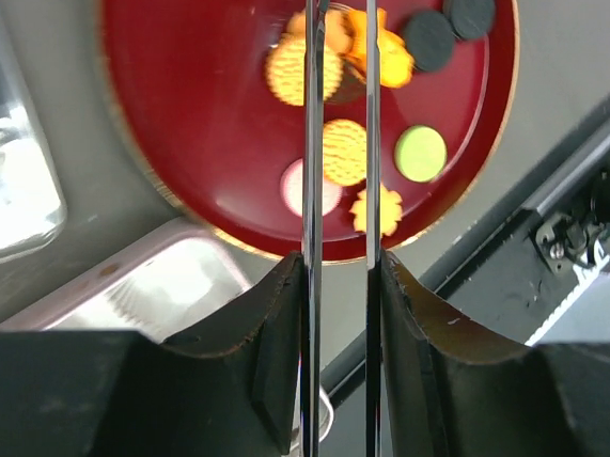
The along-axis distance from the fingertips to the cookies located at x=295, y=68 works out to 16.2cm.
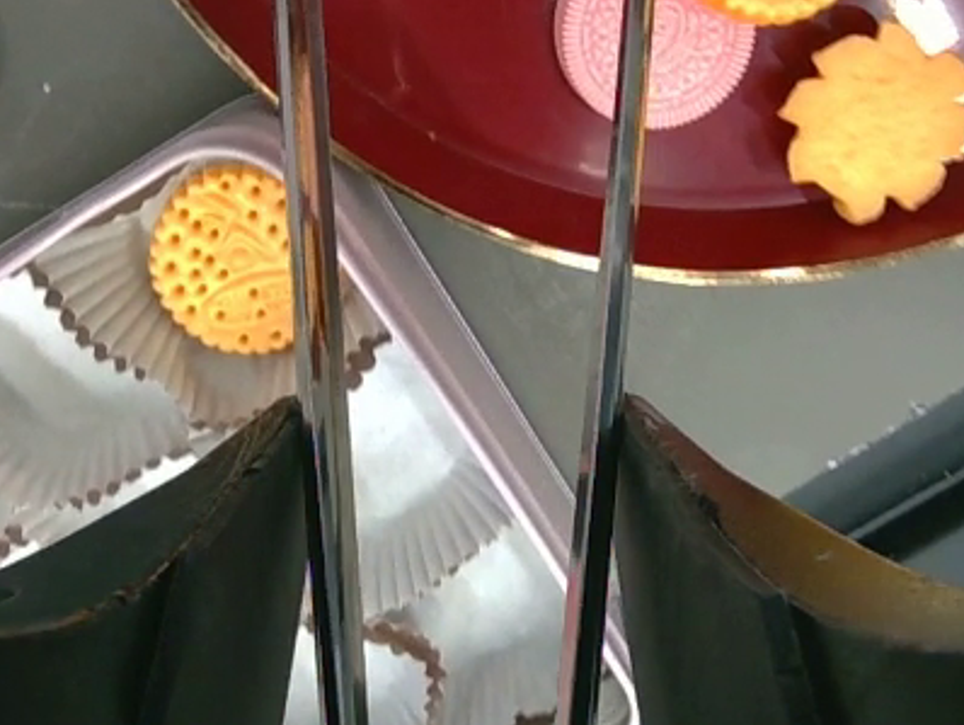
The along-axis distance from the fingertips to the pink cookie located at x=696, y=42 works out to 10.1cm.
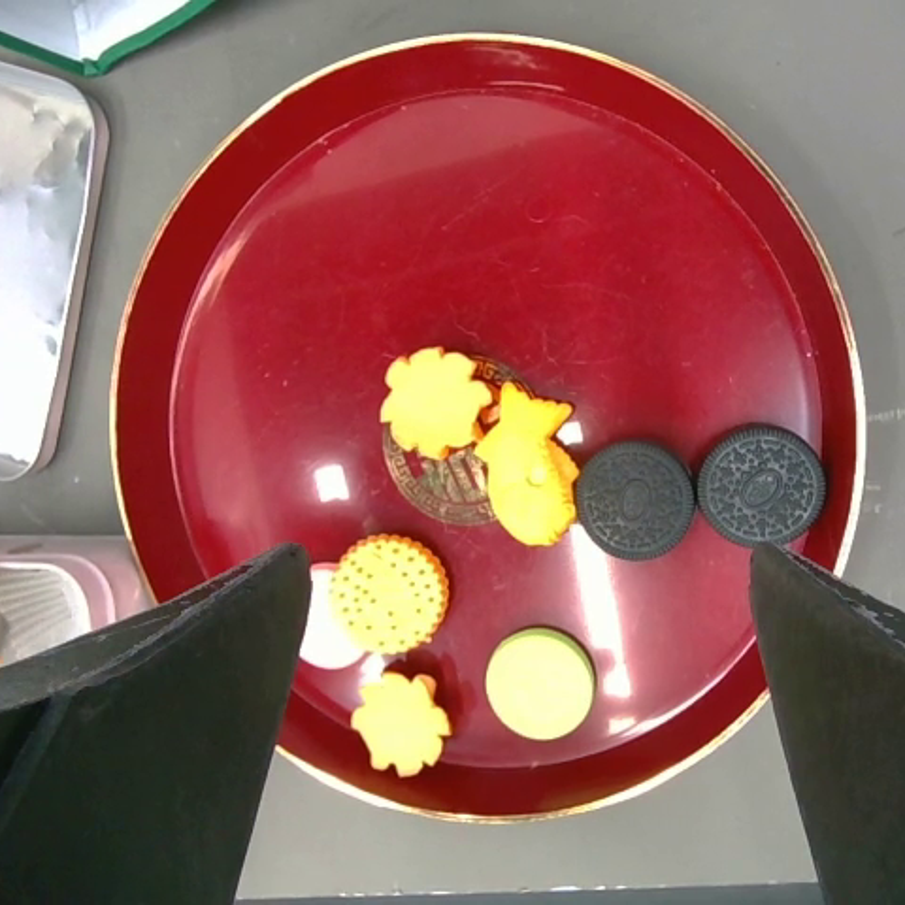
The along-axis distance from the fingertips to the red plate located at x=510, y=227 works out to 17.8cm.
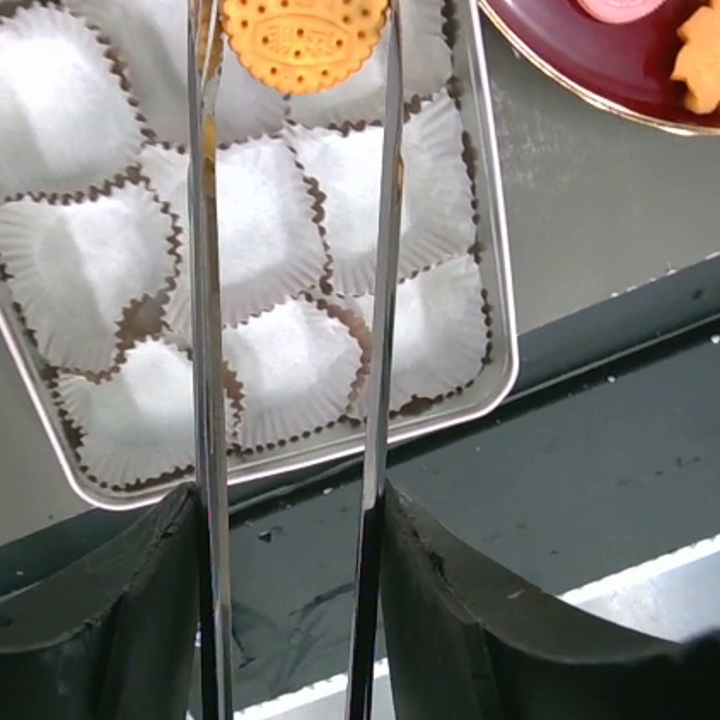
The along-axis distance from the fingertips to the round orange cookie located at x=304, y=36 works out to 8.2cm.
